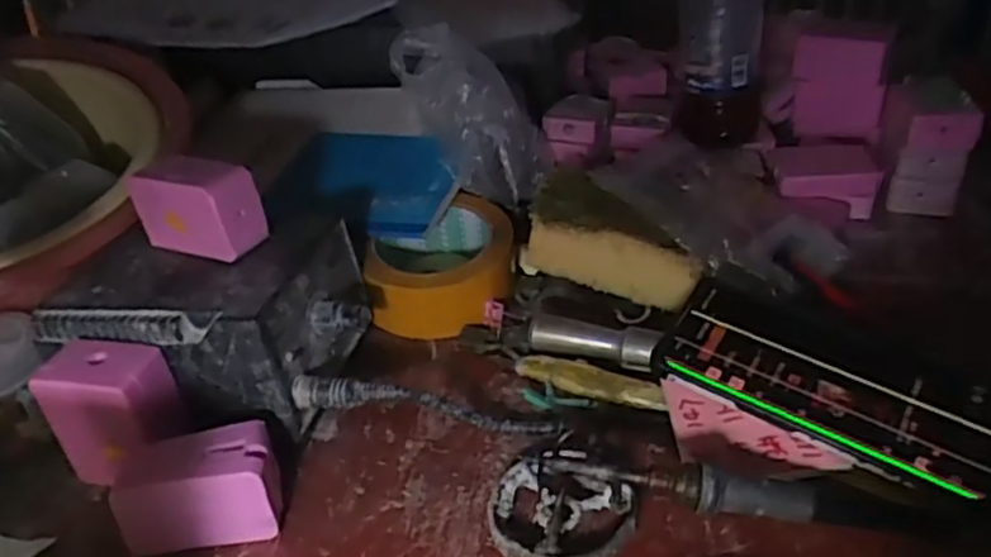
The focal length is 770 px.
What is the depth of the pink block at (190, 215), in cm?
41.7
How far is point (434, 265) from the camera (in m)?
0.486
